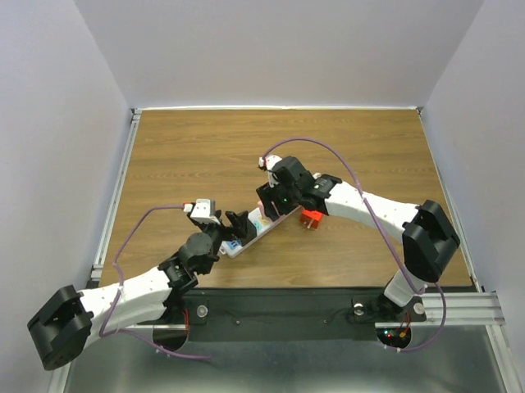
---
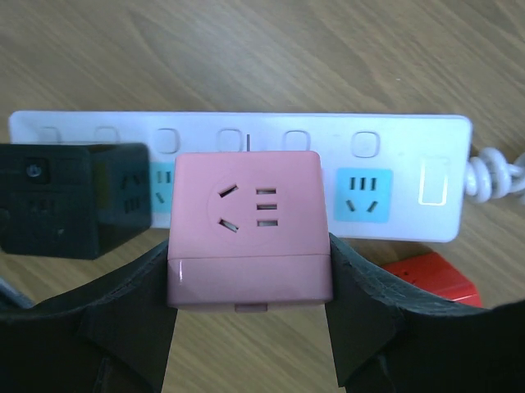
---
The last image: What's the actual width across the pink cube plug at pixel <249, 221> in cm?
5.8 cm or so.
